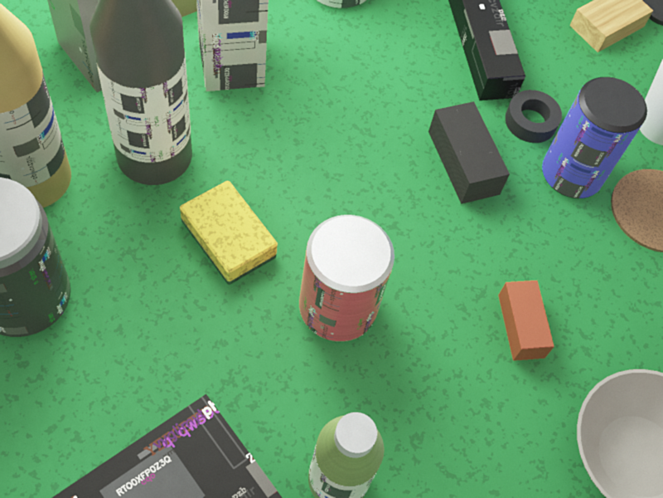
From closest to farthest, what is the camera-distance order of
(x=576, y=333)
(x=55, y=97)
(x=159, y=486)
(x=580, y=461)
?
1. (x=159, y=486)
2. (x=580, y=461)
3. (x=576, y=333)
4. (x=55, y=97)

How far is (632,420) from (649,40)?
47.7 cm

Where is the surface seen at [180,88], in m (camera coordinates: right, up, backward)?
(-0.134, 0.142, -0.782)

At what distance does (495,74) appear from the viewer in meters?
0.941

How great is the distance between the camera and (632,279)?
879 millimetres

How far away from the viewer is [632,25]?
1.023 meters

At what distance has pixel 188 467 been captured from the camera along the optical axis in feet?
2.354

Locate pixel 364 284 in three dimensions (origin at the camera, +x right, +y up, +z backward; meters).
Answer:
(0.027, -0.029, -0.723)

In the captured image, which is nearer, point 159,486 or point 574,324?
point 159,486

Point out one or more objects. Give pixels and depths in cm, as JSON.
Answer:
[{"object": "bottle", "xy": [346, 457], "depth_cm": 65.0}, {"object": "can", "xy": [593, 136], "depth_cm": 83.0}, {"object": "block", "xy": [468, 152], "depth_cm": 88.8}]

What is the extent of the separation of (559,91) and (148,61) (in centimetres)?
48.4

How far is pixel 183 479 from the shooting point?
2.338 feet

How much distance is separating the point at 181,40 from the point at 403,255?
0.969 feet

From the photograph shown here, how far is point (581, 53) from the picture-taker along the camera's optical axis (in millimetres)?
1019

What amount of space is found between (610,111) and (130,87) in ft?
1.428

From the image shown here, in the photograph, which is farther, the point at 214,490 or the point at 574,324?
the point at 574,324

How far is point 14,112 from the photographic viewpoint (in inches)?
28.68

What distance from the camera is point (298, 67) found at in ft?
3.181
